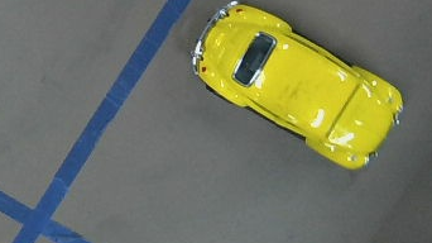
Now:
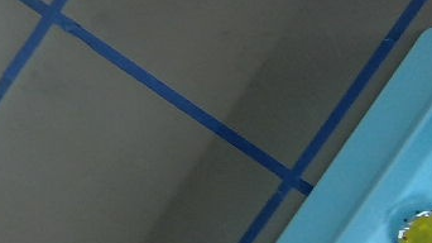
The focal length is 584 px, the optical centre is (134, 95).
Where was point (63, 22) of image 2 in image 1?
[55, 232]
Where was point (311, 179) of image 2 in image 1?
out of view
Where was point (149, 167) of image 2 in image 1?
out of view
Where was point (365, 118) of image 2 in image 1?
out of view
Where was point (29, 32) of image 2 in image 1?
out of view
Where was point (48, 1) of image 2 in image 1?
[32, 205]
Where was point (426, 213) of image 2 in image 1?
out of view
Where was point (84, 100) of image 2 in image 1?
out of view
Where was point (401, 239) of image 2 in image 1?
out of view
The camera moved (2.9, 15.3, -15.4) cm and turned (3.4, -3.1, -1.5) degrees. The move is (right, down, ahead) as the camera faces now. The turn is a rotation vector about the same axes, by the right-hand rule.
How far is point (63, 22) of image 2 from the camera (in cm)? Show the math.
In image 1: (55, 232)
Lens distortion: small
With the camera's turn undone = (55, 232) rotated by (-3.4, 3.1, 1.5) degrees = (82, 266)
Disparity in y = 266 - 22 = 244 px
Pixels from centre = 266 - 95 = 171 px
Depth = (focal length * move down - pixels from centre * move ahead) / disparity = (584 * 15.3 - 171 * (-15.4)) / 244 = (8935.2 - (-2633.4)) / 244 = 11568.6 / 244 = 47.4 cm
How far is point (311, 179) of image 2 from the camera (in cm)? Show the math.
In image 1: out of view, so can't triangulate
Estimated depth ~ 48.9 cm
